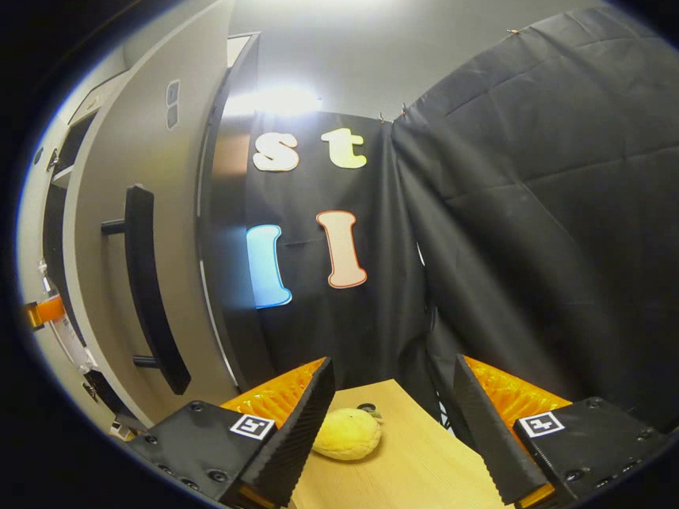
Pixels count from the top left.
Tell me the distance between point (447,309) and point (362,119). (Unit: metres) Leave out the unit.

1.135

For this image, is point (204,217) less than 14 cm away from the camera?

no

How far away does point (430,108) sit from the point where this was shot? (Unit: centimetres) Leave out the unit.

82.2

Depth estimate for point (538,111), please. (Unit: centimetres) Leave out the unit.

38.7

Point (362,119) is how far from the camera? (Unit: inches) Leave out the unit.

45.6

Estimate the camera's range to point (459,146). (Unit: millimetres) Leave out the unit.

706

